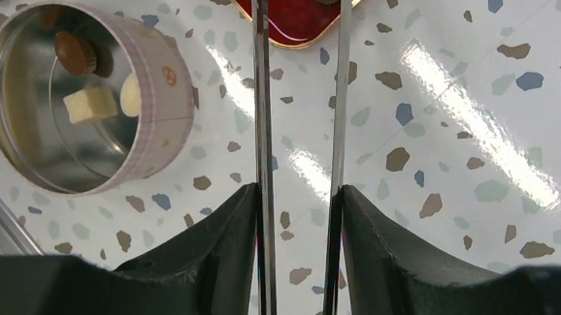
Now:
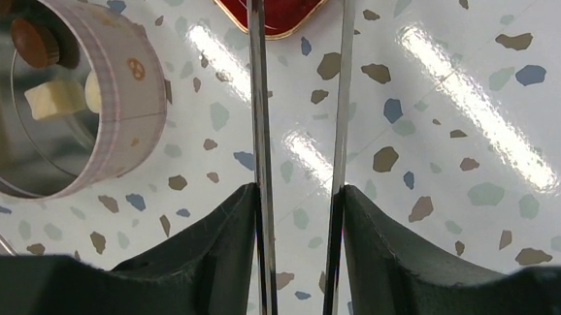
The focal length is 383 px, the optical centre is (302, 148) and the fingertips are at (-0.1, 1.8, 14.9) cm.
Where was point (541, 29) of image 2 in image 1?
[537, 40]
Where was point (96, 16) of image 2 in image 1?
[135, 28]
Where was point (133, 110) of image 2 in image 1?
[166, 112]
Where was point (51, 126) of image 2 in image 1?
[84, 130]
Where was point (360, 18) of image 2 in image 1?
[374, 31]
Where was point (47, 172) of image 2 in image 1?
[78, 172]
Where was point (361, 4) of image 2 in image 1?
[375, 18]
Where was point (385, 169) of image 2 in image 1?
[397, 168]
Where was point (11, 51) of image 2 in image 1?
[50, 61]
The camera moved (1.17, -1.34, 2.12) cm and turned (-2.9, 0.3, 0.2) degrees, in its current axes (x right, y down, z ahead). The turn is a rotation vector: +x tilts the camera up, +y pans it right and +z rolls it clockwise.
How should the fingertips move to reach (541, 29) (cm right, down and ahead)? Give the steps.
In image 1: (537, 40)
Lens distortion: small
Without the rotation = (537, 40) rotated by (2.9, -0.3, -0.2) degrees = (538, 18)
Shift in y = 18 - 29 = -11 px
Pixels from centre = 18 - 148 = -130 px
Depth = (focal length * move down - pixels from centre * move ahead) / shift = (383 * (-1.34) - (-130) * 2.12) / (-11) = (-513.22 - (-275.6)) / (-11) = -237.62 / (-11) = 21.6 cm
Right of the camera ≈ 13.7 cm
Down from the camera ≈ -6.8 cm
From the fingertips = (right, down, depth) - fingertips = (13.7, -6.8, 21.6) - (-0.1, 1.8, 14.9) = (13.8, -8.6, 6.7) cm
Between the fingers? no
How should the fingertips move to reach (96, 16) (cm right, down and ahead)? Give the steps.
In image 1: (135, 28)
Lens distortion: small
Without the rotation = (135, 28) rotated by (2.9, -0.3, -0.2) degrees = (129, 7)
Shift in x = 129 - 96 = 33 px
Pixels from centre = 129 - 302 = -173 px
Depth = (focal length * move right - pixels from centre * move ahead) / shift = (383 * 1.17 - (-173) * 2.12) / 33 = (448.11 - (-366.76)) / 33 = 814.87 / 33 = 24.7 cm
Right of the camera ≈ -13.5 cm
Down from the camera ≈ -8.6 cm
From the fingertips = (right, down, depth) - fingertips = (-13.5, -8.6, 24.7) - (-0.1, 1.8, 14.9) = (-13.4, -10.4, 9.8) cm
Between the fingers? no
